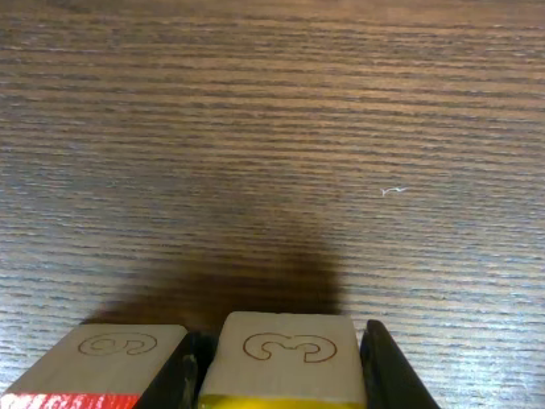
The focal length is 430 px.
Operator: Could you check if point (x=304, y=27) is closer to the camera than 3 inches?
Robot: No.
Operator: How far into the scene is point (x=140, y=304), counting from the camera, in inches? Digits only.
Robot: 4.4
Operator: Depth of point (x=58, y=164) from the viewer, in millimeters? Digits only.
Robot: 106
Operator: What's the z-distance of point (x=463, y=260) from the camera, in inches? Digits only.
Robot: 4.1
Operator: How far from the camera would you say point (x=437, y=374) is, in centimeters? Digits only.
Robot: 11.0
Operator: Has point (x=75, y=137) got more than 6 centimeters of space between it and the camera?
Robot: Yes.
